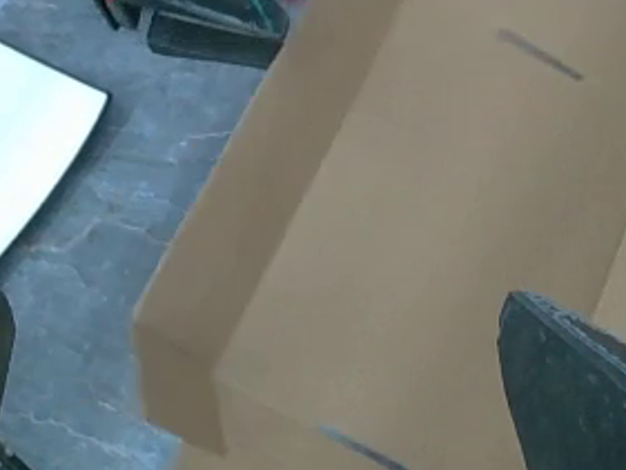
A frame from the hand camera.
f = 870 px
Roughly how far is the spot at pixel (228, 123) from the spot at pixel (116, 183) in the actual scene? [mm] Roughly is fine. 101 mm
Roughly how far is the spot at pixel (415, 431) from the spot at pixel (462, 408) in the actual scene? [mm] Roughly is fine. 28 mm
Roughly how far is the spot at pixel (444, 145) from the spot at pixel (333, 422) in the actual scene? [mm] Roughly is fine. 158 mm
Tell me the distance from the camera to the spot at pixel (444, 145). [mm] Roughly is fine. 471 mm
